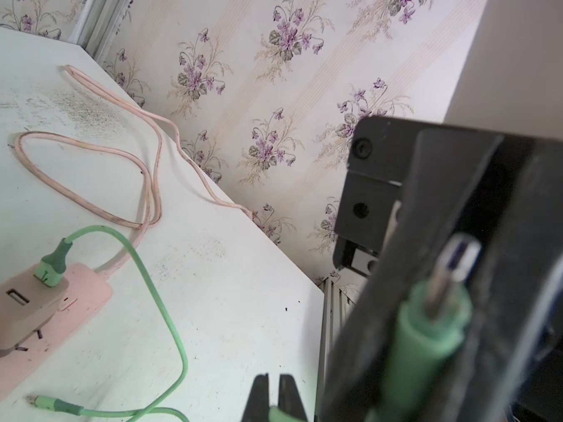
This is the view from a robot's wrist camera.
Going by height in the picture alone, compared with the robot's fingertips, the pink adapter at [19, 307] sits higher.
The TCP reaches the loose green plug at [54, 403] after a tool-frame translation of 0.165 m to the left, 0.114 m down and 0.069 m forward.
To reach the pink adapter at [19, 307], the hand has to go left.
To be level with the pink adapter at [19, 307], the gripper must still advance 0.070 m.
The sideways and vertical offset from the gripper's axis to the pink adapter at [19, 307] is 0.156 m to the left and 0.028 m down.
